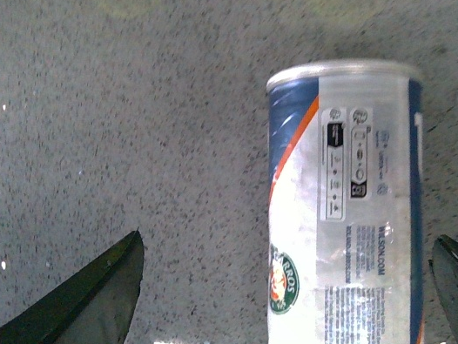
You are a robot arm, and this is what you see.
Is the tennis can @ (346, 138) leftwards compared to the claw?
no
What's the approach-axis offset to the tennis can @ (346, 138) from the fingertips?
5.2 centimetres in the pointing direction.
